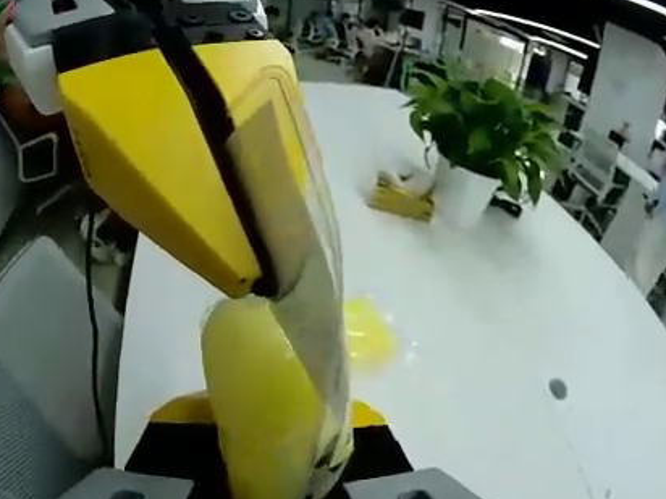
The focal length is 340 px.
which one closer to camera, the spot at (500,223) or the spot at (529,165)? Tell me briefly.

Pretty sure it's the spot at (529,165).

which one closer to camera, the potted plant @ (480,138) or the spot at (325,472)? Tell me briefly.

Pretty sure it's the spot at (325,472).

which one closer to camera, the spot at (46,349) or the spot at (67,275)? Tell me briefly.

Pretty sure it's the spot at (46,349).

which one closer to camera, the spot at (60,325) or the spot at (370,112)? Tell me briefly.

Pretty sure it's the spot at (60,325).

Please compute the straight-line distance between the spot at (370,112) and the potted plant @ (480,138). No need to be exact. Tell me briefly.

Looks like 853mm.

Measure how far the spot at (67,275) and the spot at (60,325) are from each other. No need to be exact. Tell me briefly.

roughly 62mm

